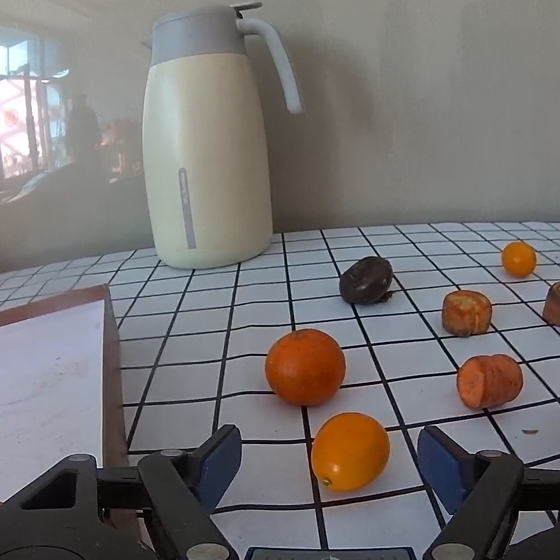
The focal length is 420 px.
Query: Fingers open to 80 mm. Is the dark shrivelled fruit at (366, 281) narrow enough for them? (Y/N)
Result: Y
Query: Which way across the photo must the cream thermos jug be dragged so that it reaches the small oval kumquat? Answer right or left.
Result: Right
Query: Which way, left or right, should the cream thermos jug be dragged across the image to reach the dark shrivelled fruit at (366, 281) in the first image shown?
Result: Right
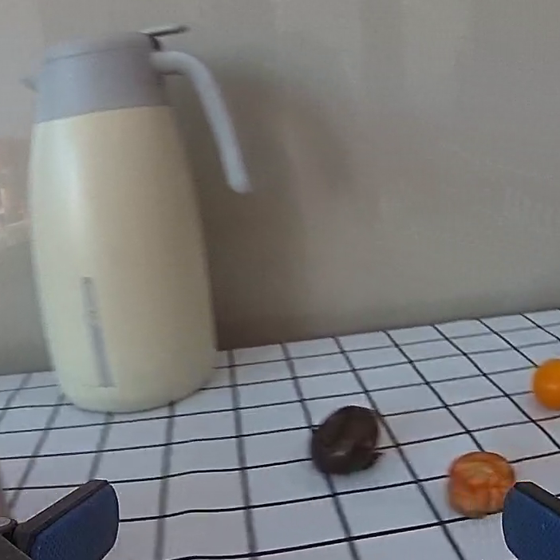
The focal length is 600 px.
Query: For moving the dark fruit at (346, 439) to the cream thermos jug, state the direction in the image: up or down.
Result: Up
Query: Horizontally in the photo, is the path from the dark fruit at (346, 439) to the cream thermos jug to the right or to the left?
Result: Left
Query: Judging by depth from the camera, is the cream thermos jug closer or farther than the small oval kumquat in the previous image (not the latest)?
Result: Farther
